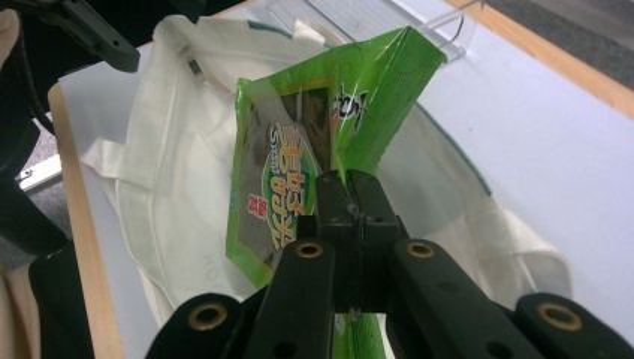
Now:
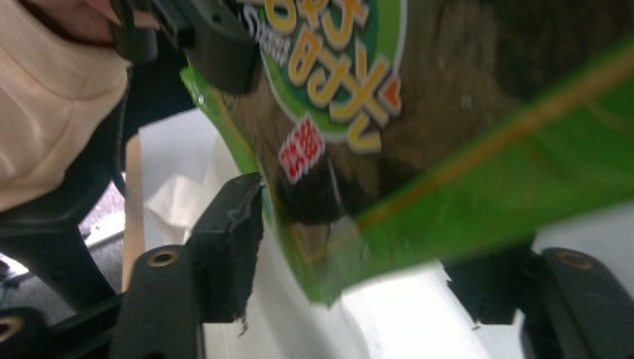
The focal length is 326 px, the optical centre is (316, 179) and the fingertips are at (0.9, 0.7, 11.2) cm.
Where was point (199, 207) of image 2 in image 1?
[125, 163]
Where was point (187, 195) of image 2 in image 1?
[113, 155]
